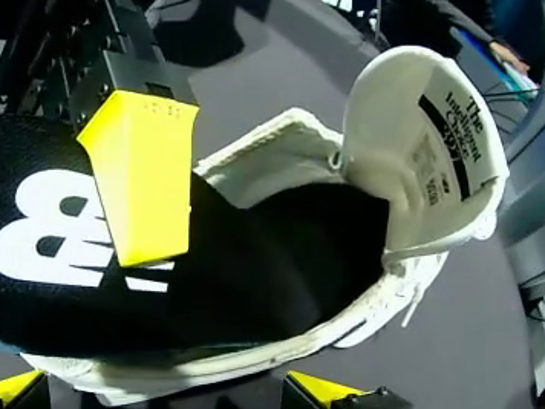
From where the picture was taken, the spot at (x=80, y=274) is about 2.2 in away.
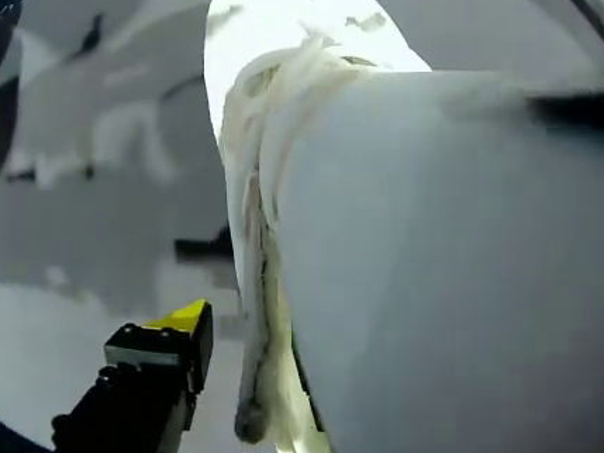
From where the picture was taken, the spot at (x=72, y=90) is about 6.4 in away.
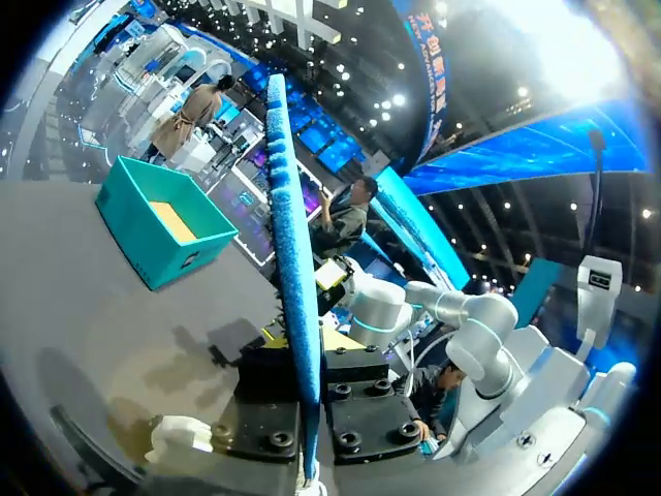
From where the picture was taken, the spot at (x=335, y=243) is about 70.1 in away.
